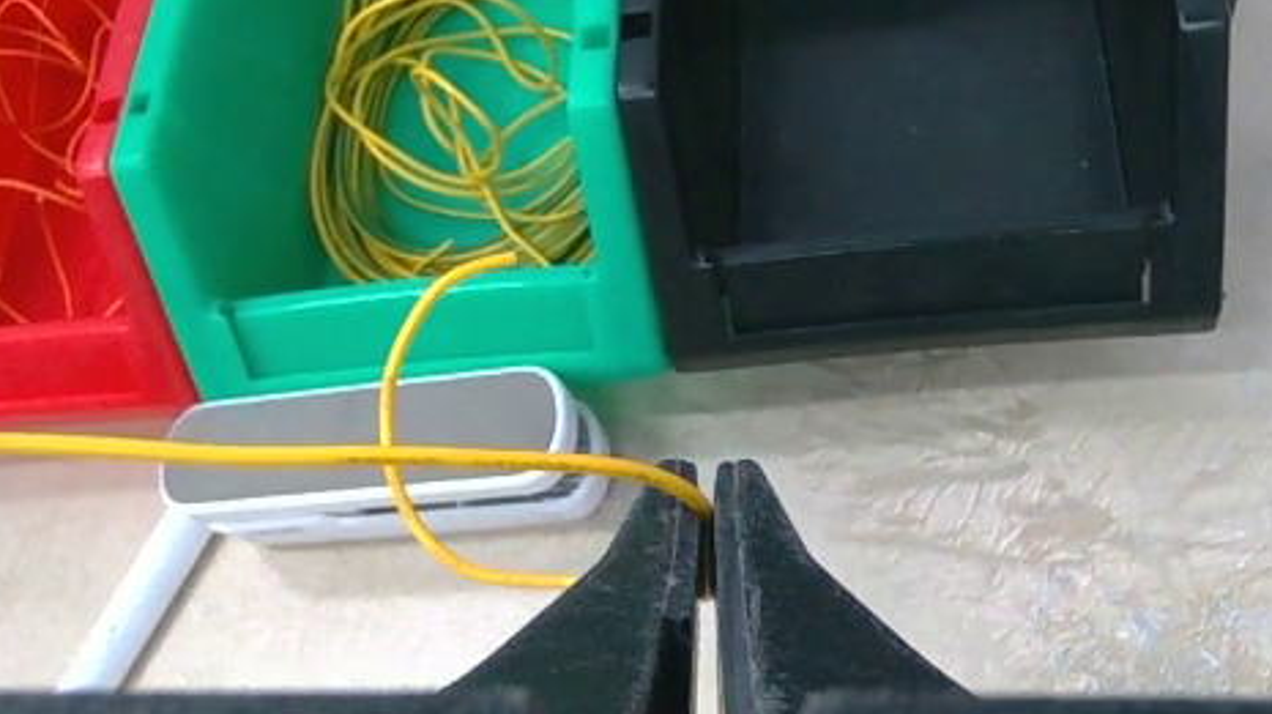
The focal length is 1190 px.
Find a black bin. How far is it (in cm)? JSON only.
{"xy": [925, 31], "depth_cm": 32.9}
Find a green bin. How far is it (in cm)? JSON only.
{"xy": [283, 329], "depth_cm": 28.6}
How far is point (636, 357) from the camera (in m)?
0.274
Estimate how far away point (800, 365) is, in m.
0.300
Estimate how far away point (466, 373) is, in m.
0.276
